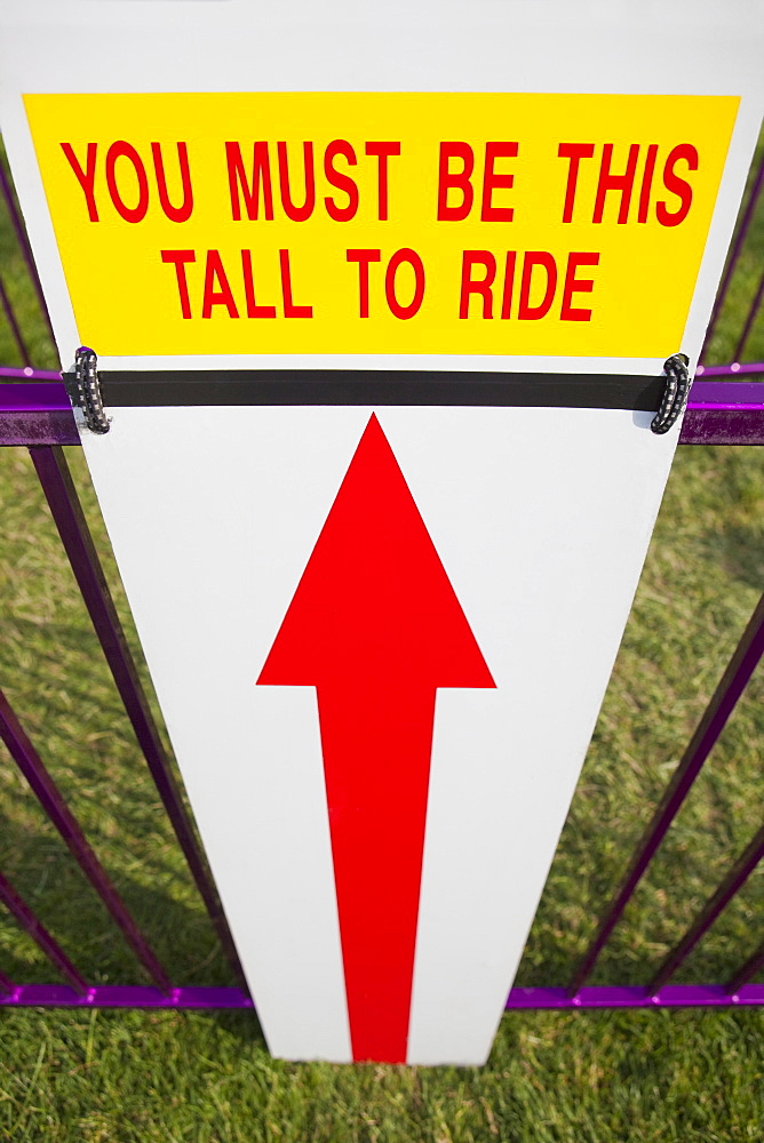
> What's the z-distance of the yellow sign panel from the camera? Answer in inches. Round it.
22 inches
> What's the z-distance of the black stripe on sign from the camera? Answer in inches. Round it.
24 inches
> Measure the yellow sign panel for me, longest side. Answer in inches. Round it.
13 inches
